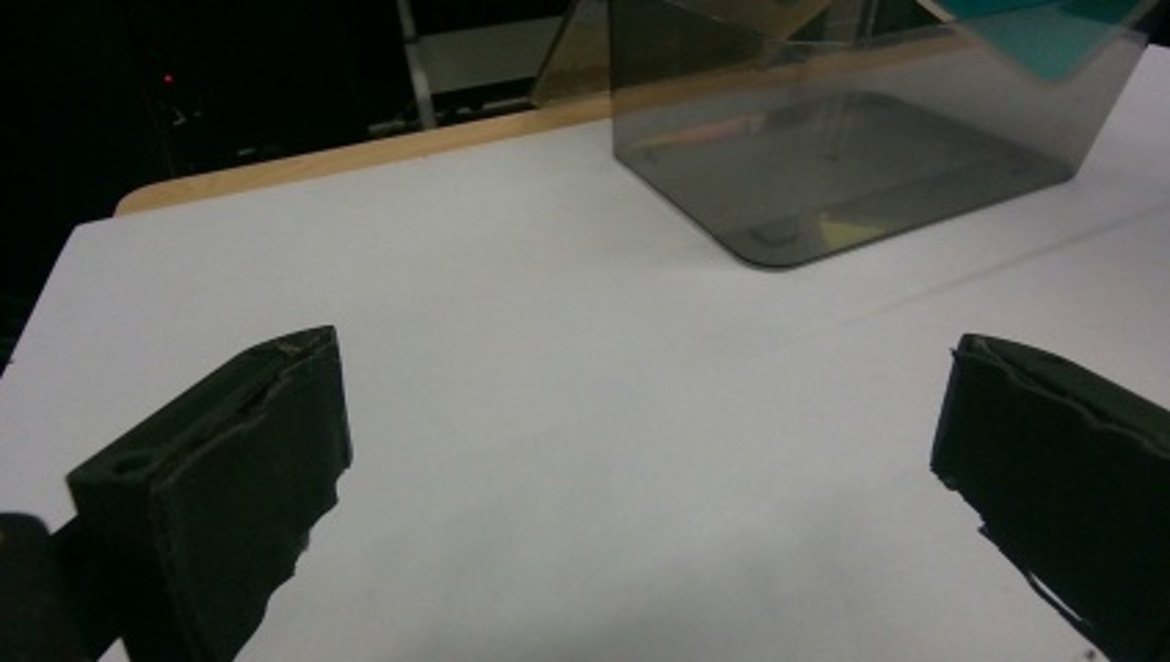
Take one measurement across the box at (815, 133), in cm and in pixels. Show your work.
Actual size ≈ 25.5 cm
Endpoints: (613, 133), (1096, 133)
Size in pixels = 1096 − 613 = 483 px
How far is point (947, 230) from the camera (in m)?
0.296
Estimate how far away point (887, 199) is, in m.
0.273
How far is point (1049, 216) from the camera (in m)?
0.303
